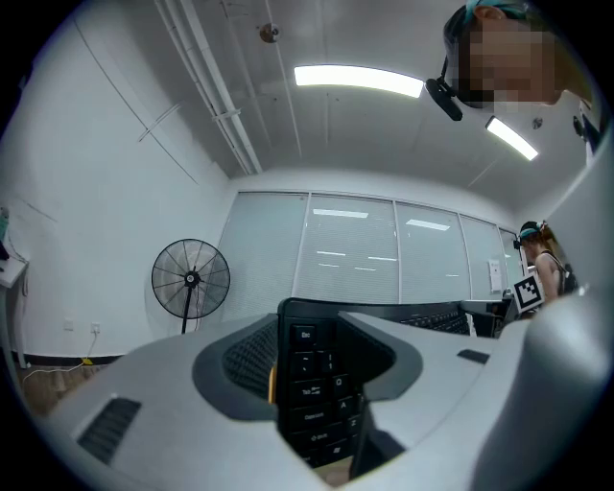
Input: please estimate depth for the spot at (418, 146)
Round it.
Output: 5ft
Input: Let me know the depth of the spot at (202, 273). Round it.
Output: 4ft
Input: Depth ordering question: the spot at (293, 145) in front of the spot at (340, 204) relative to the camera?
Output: no
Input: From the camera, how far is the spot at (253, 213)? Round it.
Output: 6ft
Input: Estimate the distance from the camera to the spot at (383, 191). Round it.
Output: 5ft
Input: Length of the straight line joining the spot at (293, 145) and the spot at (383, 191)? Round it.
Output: 5ft
